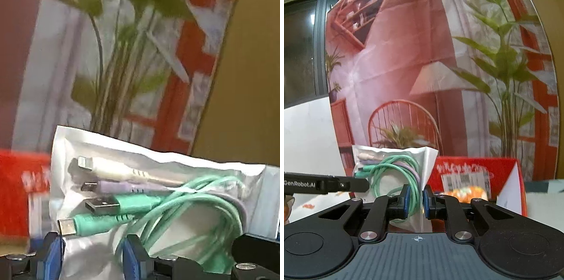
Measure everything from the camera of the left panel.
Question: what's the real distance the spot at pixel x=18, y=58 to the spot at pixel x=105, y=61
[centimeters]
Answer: 15.3 cm.

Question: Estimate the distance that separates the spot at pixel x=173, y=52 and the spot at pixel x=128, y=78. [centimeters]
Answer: 10.3 cm.

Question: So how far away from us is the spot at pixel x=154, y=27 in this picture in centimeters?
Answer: 63.5 cm.

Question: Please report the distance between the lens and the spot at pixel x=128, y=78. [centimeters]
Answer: 65.3 cm.

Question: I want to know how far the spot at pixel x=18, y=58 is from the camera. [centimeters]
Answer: 55.1 cm.

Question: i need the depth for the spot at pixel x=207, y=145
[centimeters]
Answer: 78.8 cm.

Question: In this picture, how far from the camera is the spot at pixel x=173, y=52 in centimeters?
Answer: 67.1 cm.

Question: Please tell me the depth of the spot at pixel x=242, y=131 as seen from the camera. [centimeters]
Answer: 78.7 cm.

